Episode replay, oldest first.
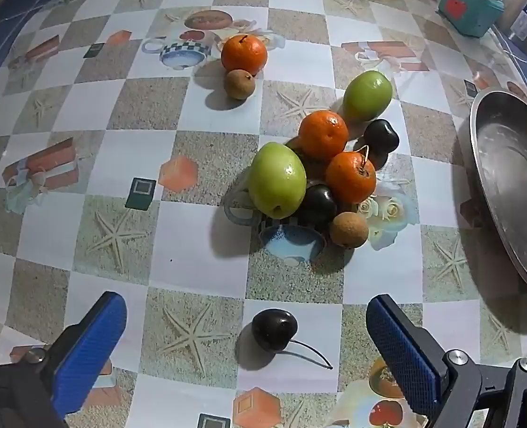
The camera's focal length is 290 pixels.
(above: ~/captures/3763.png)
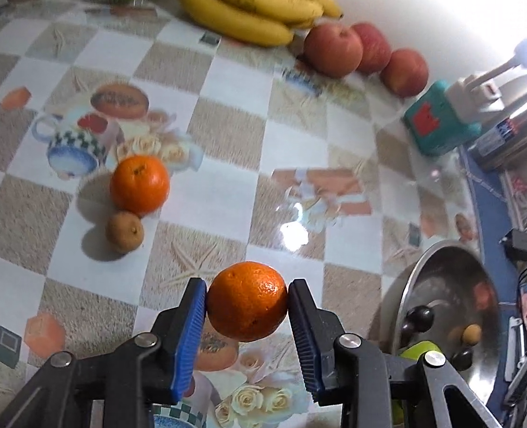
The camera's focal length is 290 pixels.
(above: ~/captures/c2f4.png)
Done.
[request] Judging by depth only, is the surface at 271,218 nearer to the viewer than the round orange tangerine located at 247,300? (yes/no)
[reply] no
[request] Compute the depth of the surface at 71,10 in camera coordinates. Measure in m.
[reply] approximately 0.225 m
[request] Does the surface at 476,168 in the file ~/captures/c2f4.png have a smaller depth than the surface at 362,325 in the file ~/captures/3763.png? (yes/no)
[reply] no
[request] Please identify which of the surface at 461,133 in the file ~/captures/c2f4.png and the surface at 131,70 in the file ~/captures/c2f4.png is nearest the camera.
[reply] the surface at 131,70 in the file ~/captures/c2f4.png
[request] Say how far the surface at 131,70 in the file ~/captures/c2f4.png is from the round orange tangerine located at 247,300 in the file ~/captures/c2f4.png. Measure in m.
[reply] approximately 0.234 m
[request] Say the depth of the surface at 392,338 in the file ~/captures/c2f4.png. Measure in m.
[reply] approximately 0.196 m
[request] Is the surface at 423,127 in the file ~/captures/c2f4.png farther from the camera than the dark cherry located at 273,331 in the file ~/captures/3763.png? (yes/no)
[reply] yes
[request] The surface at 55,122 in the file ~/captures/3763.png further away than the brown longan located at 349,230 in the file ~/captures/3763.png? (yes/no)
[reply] yes
